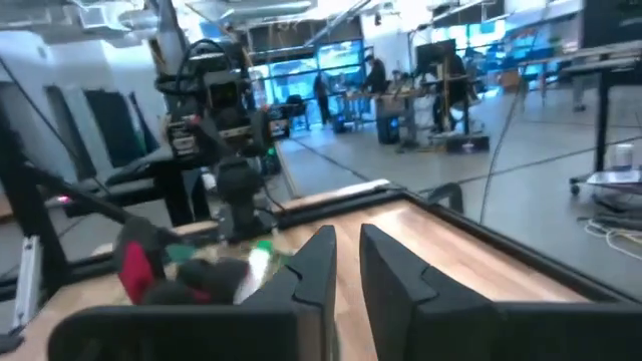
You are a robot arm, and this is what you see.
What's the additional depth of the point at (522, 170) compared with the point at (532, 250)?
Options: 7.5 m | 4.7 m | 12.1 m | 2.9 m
2.9 m
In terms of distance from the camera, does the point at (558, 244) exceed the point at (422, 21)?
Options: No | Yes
No
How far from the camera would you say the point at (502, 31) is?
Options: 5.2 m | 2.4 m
5.2 m
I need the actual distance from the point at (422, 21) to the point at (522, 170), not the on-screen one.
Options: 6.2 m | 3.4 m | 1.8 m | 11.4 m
3.4 m
